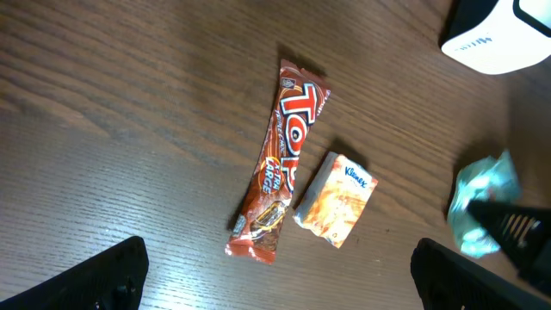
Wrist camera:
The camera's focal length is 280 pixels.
fingertip move to the packet at (303, 94) (L/R, U/D, F/B) ... Right 2.1 centimeters, up 1.8 centimeters, forward 15.2 centimeters.
